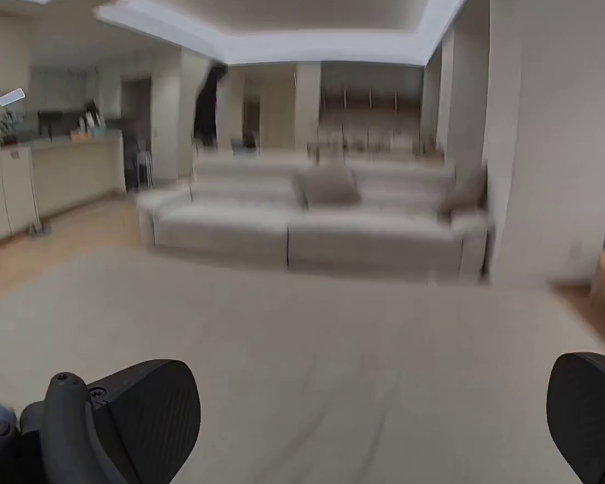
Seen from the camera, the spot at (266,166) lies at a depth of 2.61 m.
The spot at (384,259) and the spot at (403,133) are 3.92 m apart.
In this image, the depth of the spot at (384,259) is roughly 1.96 m.
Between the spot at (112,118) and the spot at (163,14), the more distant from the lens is the spot at (112,118).
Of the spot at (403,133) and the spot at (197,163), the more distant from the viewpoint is the spot at (403,133).
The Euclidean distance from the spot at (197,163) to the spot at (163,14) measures 2.51 m.
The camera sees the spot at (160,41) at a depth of 3.86 m.
